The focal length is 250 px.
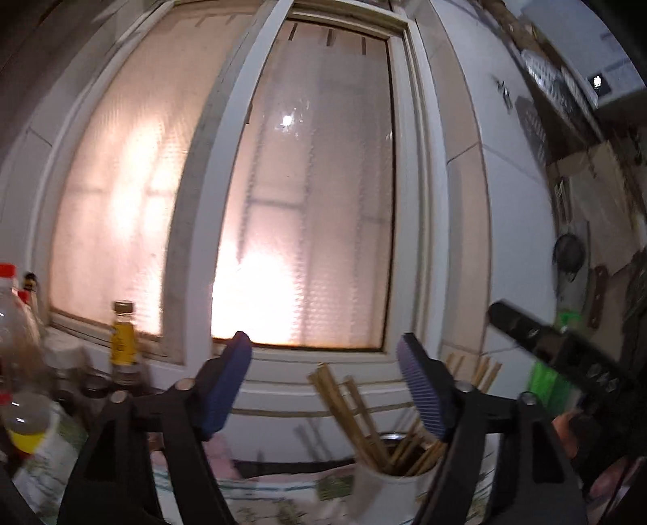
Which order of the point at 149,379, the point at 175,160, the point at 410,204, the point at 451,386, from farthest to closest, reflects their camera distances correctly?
1. the point at 410,204
2. the point at 175,160
3. the point at 149,379
4. the point at 451,386

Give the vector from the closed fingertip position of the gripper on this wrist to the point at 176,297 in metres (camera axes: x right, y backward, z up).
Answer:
(-0.202, -0.172, -0.005)

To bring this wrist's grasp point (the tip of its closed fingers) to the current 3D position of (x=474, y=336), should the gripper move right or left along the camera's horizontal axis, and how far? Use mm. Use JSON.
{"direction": "right", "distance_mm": 223}

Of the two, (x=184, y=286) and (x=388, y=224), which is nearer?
(x=184, y=286)

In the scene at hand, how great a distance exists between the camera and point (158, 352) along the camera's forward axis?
0.994ft

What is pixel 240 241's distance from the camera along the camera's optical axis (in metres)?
0.41

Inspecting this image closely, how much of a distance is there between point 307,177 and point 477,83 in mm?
420

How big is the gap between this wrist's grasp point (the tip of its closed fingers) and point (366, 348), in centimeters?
34.8

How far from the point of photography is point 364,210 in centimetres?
46.0

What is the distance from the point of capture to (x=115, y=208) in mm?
308

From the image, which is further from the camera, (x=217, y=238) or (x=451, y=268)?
(x=451, y=268)

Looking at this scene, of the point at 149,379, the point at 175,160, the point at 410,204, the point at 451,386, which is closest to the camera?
the point at 451,386

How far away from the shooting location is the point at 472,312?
317 millimetres

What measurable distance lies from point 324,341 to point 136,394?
0.33 meters

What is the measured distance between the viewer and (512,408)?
0.06m

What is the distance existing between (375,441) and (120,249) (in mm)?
448

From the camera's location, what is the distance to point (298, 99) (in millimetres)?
455

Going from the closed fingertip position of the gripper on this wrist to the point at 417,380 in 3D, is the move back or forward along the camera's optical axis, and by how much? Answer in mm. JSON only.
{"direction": "back", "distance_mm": 41}

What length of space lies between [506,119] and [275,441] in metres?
0.72

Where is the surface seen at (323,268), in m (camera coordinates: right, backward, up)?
(0.003, -0.442, 0.001)

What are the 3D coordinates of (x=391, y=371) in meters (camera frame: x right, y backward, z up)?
(0.130, -0.425, -0.191)

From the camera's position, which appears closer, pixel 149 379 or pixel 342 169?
pixel 149 379

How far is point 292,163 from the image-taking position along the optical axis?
44.0 cm

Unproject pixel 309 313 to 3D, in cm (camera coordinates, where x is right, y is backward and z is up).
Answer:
(-2.1, -43.4, -7.8)

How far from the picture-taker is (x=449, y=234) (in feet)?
1.29

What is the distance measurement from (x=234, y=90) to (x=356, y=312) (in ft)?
1.48

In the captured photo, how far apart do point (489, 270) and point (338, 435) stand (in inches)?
13.24
